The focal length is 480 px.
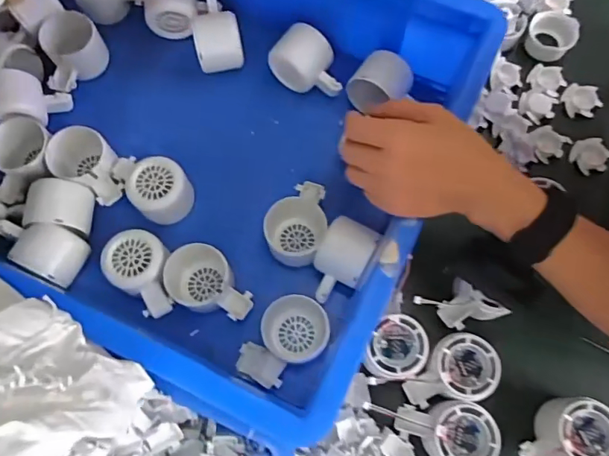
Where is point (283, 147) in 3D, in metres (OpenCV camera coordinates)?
(-0.023, -0.089, 0.539)

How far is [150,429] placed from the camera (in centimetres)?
38.8

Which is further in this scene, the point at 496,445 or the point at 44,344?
the point at 496,445

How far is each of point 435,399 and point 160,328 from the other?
0.874ft

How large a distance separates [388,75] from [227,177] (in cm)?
19.9

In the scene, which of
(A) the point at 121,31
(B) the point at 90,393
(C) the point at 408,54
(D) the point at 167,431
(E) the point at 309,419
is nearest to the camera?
(B) the point at 90,393

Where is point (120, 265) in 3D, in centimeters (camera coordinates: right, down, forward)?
(-17.0, 3.5, 44.7)

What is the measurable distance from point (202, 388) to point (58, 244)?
213 millimetres

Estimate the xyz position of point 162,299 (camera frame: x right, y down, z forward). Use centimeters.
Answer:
(-13.3, 6.7, 45.3)

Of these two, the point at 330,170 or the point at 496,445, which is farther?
the point at 330,170

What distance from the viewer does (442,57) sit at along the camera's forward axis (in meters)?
0.506

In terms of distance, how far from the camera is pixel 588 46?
0.581 meters

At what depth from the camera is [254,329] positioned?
464 millimetres

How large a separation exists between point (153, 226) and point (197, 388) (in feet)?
0.689

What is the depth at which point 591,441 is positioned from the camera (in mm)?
396

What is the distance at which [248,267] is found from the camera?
49.5 centimetres

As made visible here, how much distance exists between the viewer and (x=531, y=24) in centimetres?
57.1

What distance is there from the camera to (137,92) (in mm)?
559

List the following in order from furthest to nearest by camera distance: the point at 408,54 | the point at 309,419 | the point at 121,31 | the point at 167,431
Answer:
the point at 121,31
the point at 408,54
the point at 167,431
the point at 309,419

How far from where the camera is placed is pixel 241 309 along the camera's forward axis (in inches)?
17.67

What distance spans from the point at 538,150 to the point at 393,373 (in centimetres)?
30.0

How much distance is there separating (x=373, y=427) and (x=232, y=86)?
394 millimetres

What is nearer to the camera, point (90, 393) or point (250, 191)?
point (90, 393)
